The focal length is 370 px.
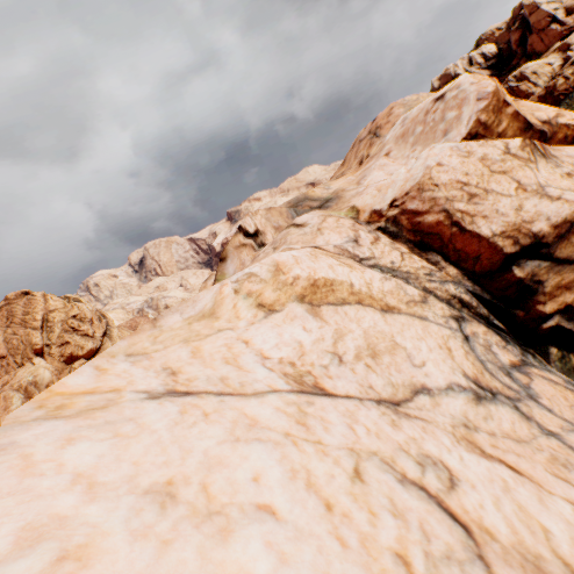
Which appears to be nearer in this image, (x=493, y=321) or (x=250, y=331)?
(x=250, y=331)

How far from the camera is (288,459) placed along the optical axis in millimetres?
4615

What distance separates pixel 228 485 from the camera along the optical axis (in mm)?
3906

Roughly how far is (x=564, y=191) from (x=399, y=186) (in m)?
4.90

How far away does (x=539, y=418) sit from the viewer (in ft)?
28.1

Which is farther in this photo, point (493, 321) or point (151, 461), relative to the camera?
point (493, 321)

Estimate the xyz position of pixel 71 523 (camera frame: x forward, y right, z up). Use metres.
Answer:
(3.18, -1.92, -2.11)

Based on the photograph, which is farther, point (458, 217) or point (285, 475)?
point (458, 217)

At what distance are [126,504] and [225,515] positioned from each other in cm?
96

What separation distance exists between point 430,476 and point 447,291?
7.92 m

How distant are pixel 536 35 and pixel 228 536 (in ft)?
287

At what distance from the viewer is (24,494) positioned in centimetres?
343

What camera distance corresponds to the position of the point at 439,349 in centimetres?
959

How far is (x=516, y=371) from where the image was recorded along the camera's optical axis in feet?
34.0

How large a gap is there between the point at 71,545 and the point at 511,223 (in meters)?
13.2

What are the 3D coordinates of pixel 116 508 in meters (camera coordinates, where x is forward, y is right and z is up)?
(3.38, -1.60, -2.08)

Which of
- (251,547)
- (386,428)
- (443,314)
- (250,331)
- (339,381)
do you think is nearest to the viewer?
(251,547)

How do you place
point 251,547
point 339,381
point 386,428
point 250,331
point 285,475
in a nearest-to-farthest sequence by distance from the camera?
point 251,547
point 285,475
point 386,428
point 339,381
point 250,331

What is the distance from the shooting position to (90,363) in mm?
6055

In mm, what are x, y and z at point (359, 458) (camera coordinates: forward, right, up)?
(5193, 984, -2359)

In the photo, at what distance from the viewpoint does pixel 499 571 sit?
4.24 metres

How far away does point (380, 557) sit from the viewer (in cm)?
379

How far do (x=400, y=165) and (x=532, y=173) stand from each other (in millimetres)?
6535
